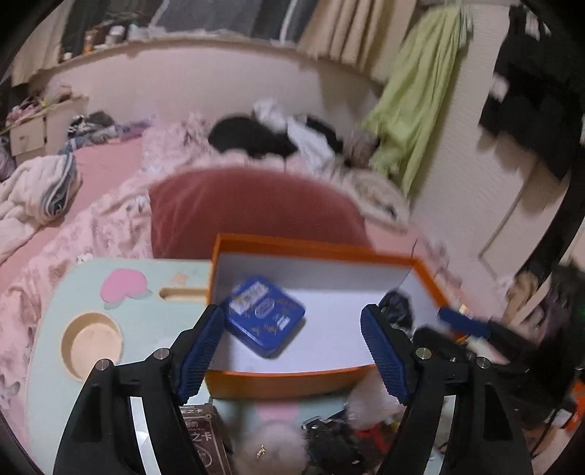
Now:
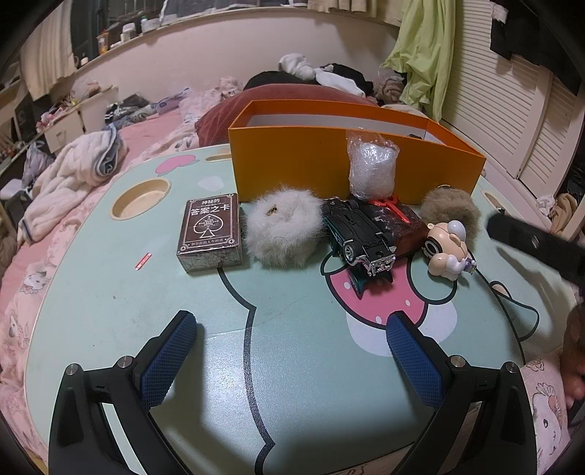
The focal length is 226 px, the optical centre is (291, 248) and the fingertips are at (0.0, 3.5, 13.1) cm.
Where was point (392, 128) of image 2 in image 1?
[375, 277]
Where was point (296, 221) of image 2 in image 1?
[285, 466]
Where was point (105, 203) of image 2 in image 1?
[52, 331]
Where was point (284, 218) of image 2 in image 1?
[272, 462]
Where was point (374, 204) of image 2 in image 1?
[359, 436]
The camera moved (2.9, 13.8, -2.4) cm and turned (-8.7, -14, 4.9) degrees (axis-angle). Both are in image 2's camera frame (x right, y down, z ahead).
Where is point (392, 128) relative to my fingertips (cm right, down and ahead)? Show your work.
Same point in image 1: (375, 277)
Lens distortion: too large to triangulate
Depth by eye ≈ 24.4 cm
Right of the camera ≈ 13.3 cm
Down from the camera ≈ -15.8 cm
Offset = (right, down, depth) - fingertips = (13.3, -15.8, 24.4) - (0.0, 3.5, 13.1) = (13.3, -19.3, 11.3) cm
Between the fingers? no
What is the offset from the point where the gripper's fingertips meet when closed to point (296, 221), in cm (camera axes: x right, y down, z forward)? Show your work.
Same point in image 1: (285, 466)
Lens distortion: too large to triangulate
Depth by eye ≈ 13.4 cm
Right of the camera = (x - centre x) * depth / focal length = (296 - 291) * 13.4 / 226 = 0.3 cm
Down from the camera = (y - centre y) * depth / focal length = (221 - 248) * 13.4 / 226 = -1.6 cm
Offset = (right, down, depth) - fingertips = (0.3, -1.6, 13.4) - (0.0, 3.5, 13.1) = (0.3, -5.1, 0.3) cm
Between the fingers? no
